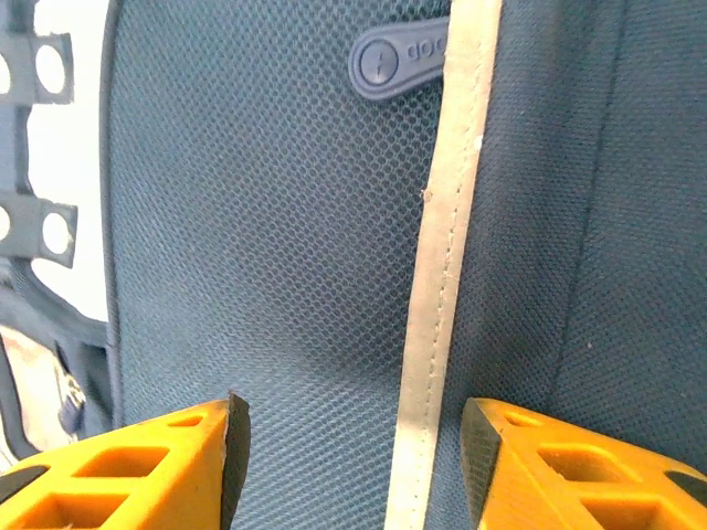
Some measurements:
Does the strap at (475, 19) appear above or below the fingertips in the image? Above.
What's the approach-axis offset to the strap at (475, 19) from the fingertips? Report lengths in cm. Roughly 2 cm.
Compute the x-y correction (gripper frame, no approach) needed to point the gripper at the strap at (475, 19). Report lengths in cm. Right: 2 cm, up: 8 cm.
